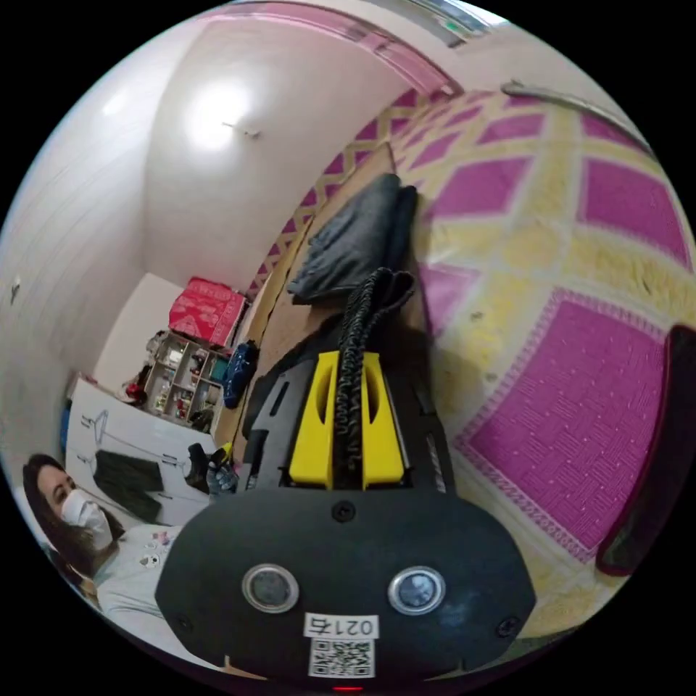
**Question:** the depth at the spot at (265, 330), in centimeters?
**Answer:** 102.1cm from the camera.

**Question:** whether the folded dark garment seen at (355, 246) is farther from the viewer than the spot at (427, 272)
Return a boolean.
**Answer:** True

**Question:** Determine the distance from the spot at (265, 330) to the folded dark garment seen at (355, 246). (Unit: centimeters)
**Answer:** About 84.0cm apart.

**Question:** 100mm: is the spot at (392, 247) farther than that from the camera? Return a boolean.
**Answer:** True

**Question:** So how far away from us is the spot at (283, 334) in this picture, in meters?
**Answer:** Approximately 0.712m.

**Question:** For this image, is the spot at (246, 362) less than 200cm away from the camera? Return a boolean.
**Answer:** True

